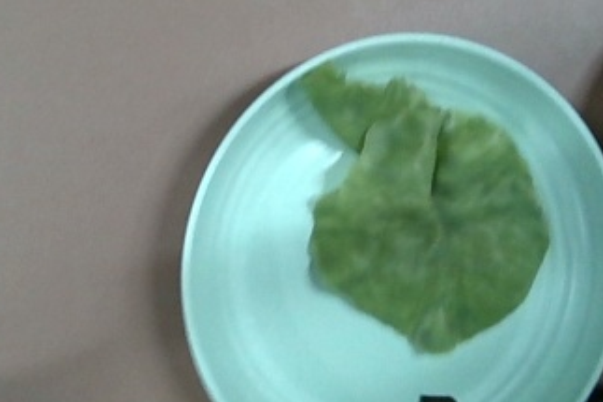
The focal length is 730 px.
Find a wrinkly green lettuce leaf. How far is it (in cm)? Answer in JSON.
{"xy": [428, 236], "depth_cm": 30.9}
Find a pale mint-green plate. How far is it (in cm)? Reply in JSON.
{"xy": [316, 386], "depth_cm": 30.9}
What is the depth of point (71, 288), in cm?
30.4
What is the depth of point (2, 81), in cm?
29.8
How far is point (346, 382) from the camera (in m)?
0.31
